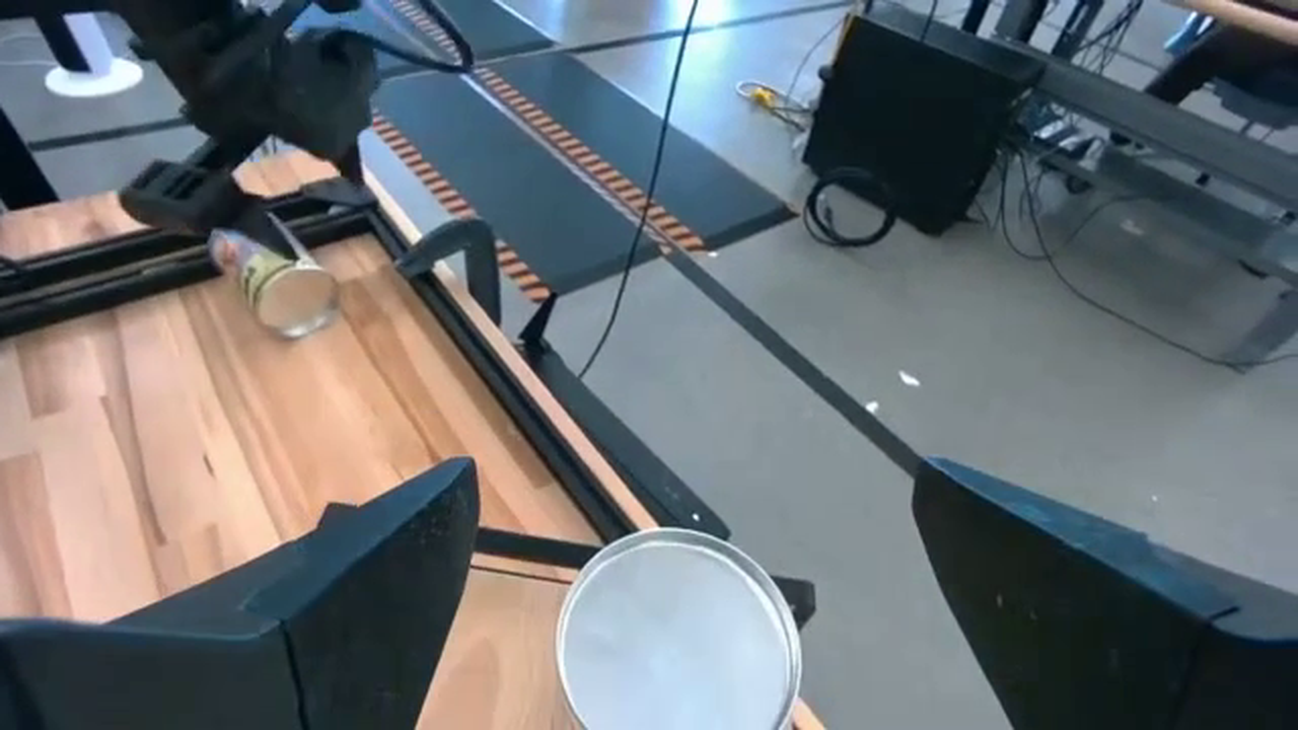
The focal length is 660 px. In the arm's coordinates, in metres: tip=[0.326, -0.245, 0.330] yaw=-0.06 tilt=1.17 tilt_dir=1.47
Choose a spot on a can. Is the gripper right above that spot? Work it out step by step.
Can: pixel (678, 647)
Where the gripper would land: (648, 690)
Error right in the image ≈ 0.008 m
Error up in the image ≈ 0.012 m
Image right, in the arm's axes = (cos(yaw), sin(yaw)) = (cos(-0.06), sin(-0.06)) = (0.998, -0.060)
Image up, in the arm's axes = (-sin(yaw), cos(yaw)) = (0.060, 0.998)
Move = error right * image right + error up * image up = 0.008 * (0.998, -0.060) + 0.012 * (0.060, 0.998) = (0.009, 0.011) m
New position = tip + move = (0.326, -0.245) + (0.009, 0.011) = (0.335, -0.234) m
Distance to move = sqrt(0.009^2 + 0.011^2) = 0.014 m
Lined up (within 0.02 m)? 0.014 < 0.02, so yes
